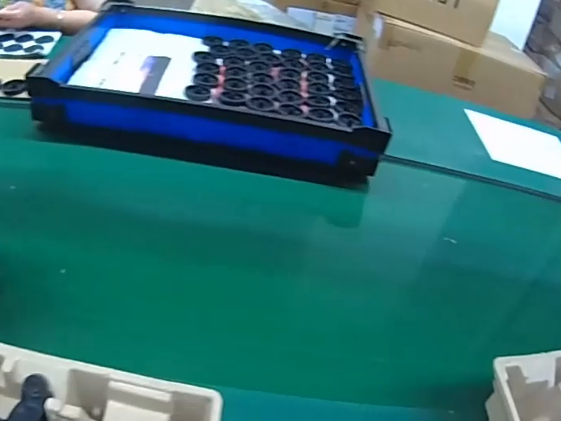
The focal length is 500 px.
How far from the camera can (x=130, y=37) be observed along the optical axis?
1.054 metres

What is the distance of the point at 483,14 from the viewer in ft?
4.265

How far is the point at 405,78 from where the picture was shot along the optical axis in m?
1.395

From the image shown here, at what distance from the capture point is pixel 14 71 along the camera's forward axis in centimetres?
88.7

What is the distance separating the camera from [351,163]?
825 mm

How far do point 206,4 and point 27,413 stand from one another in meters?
1.562

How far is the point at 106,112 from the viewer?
0.746 meters

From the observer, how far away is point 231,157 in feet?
2.584

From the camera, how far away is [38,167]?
694 mm

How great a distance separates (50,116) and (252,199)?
360mm

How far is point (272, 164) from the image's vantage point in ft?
2.650

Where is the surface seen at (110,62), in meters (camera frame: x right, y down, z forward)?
(-0.341, -0.311, 0.952)

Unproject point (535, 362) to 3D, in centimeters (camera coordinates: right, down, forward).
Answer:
(28.8, 15.8, 47.7)

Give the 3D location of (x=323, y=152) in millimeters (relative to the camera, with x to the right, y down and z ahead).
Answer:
(70, -94, 801)
